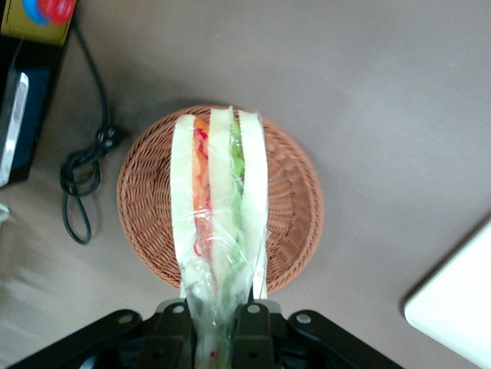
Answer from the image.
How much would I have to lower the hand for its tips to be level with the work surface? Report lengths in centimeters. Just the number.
29.2
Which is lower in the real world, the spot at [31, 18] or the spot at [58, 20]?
spot at [58, 20]
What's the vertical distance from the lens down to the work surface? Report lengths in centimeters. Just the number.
42.8
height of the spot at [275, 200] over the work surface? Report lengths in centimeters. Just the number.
1.8
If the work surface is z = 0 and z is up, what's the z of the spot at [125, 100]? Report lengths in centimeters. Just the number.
0.0
